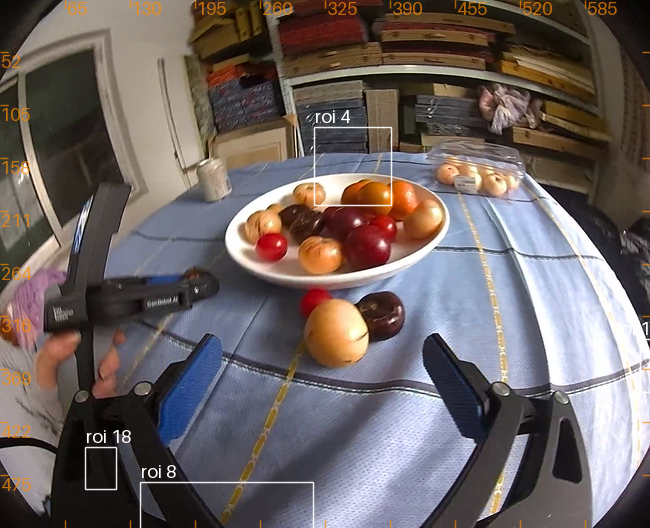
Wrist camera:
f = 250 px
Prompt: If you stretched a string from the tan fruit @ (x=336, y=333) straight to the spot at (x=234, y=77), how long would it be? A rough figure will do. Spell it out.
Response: One thousand seven hundred sixty-four millimetres.

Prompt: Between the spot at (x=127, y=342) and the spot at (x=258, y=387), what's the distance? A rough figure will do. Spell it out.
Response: One hundred seventy-seven millimetres.

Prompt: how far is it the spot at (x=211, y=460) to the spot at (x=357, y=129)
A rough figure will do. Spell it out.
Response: One thousand four hundred thirty millimetres.

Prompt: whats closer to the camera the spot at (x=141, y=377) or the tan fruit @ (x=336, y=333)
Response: The tan fruit @ (x=336, y=333).

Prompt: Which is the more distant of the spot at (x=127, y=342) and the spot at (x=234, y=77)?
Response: The spot at (x=234, y=77).

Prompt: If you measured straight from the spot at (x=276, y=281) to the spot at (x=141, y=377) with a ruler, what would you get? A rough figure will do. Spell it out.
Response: One hundred sixty-three millimetres.

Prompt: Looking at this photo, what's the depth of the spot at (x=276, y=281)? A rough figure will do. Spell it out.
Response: One hundred ninety-nine millimetres.

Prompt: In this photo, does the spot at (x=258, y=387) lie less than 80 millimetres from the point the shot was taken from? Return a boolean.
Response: False

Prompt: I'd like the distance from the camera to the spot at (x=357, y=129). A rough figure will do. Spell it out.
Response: One thousand two hundred seven millimetres.

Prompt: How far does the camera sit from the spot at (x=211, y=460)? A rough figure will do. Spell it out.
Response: One hundred seventeen millimetres.

